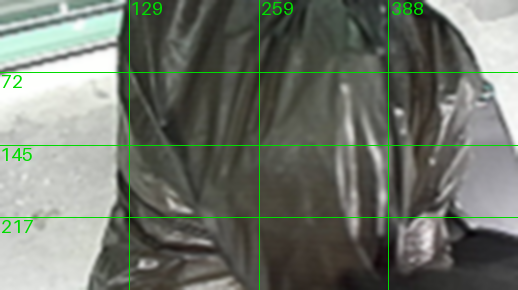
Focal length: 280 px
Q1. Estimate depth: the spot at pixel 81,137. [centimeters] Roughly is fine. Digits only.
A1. 69

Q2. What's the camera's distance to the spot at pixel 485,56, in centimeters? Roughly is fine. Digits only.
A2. 103

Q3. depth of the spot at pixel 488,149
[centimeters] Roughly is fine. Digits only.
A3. 57

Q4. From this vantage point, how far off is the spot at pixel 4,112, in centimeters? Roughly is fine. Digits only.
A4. 67

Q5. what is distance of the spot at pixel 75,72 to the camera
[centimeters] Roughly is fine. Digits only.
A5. 72

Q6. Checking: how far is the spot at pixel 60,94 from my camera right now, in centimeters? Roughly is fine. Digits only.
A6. 70

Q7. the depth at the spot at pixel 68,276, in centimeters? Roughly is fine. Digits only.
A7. 64

